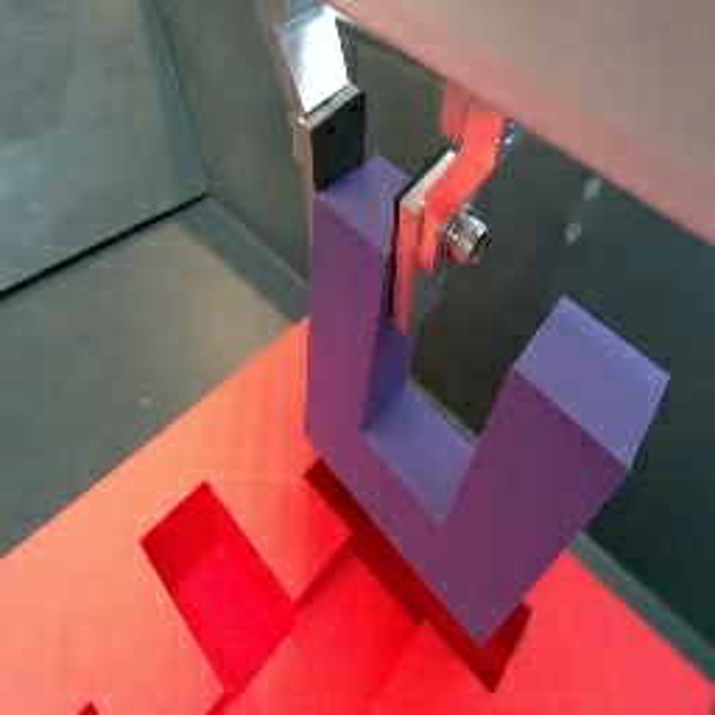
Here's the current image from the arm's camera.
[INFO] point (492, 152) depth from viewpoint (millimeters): 96
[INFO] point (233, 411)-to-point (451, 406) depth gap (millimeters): 78
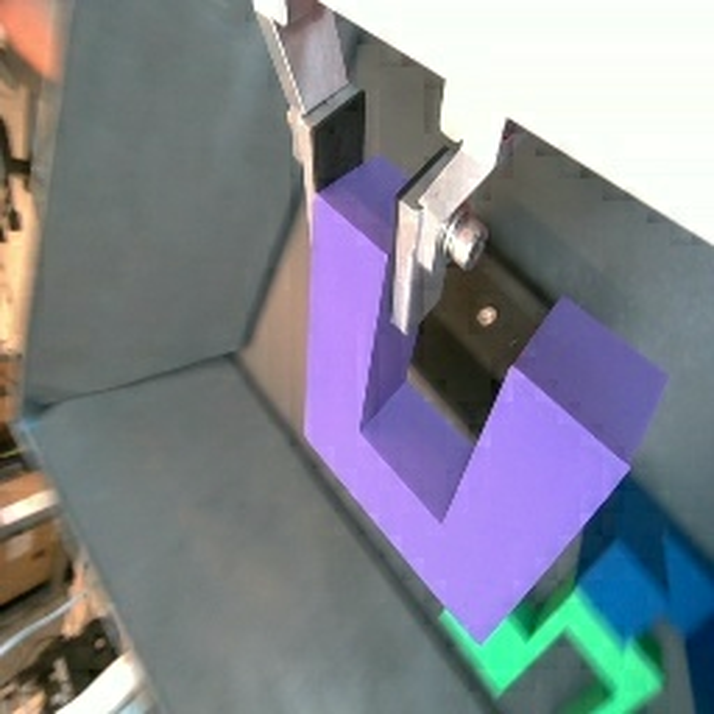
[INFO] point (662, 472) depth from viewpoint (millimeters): 283
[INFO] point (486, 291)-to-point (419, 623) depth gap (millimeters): 62
